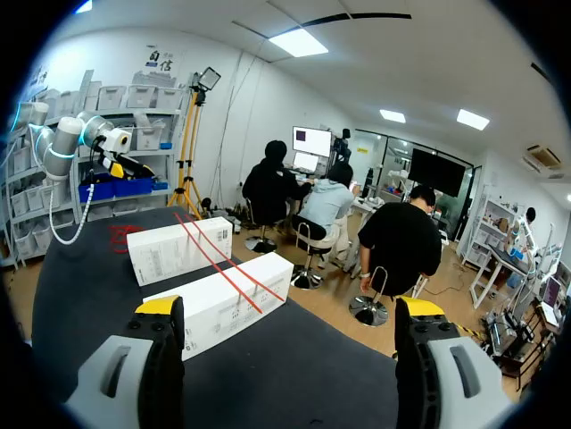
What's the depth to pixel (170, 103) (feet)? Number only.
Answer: 4.4
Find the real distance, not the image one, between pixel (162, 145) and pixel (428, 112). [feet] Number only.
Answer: 14.2
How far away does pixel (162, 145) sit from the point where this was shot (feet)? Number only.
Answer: 5.2
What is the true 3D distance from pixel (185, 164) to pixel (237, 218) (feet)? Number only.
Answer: 3.5
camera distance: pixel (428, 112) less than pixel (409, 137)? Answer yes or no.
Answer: yes
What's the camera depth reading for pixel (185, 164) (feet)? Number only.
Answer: 6.7
